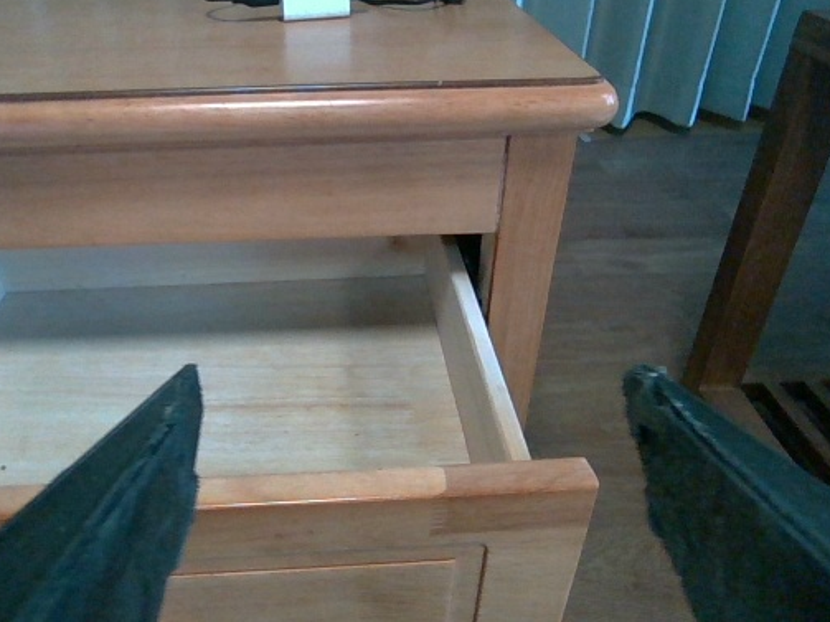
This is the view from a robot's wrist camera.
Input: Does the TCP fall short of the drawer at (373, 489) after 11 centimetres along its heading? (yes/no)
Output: no
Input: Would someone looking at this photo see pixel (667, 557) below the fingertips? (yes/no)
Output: yes
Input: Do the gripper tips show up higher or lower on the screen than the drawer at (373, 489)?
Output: higher
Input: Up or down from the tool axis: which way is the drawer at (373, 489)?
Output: down
